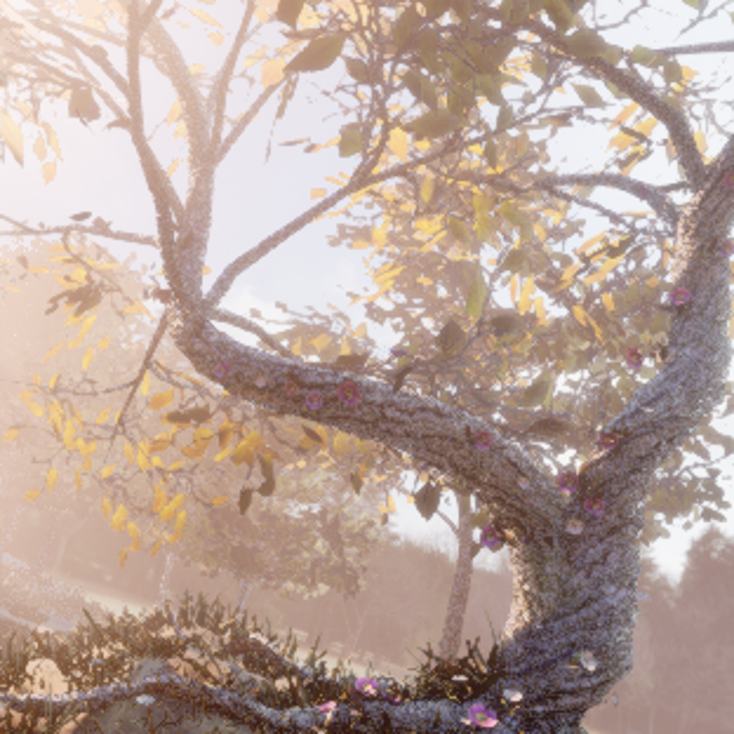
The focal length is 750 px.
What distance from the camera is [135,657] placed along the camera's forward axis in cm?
1323

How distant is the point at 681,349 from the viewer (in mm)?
13665

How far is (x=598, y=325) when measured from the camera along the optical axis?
115ft

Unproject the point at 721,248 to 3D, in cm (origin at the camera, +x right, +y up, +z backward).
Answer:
(564, 196, -1375)

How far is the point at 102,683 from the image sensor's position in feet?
38.1

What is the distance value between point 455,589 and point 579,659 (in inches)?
1134

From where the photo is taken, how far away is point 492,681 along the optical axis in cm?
1205

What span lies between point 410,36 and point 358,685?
1011 cm

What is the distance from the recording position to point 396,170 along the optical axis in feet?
53.3

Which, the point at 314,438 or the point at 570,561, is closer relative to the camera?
the point at 570,561

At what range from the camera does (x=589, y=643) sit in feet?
39.0

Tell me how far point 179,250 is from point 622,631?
11.2 metres

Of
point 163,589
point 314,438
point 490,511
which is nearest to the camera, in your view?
point 490,511

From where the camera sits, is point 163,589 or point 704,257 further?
point 163,589

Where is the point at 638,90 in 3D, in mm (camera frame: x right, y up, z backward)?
(4573, 4856, -14341)

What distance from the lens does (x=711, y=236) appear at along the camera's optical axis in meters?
14.3

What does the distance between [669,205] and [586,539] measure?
6.55 metres

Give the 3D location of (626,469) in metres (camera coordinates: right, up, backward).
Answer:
(3.92, -1.61, -12.84)

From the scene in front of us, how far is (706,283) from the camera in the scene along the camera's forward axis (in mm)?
14096

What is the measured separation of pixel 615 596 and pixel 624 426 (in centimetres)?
261

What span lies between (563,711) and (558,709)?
9cm

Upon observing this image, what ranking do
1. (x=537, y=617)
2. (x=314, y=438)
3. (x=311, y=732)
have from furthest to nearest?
(x=314, y=438)
(x=537, y=617)
(x=311, y=732)

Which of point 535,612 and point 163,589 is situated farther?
point 163,589
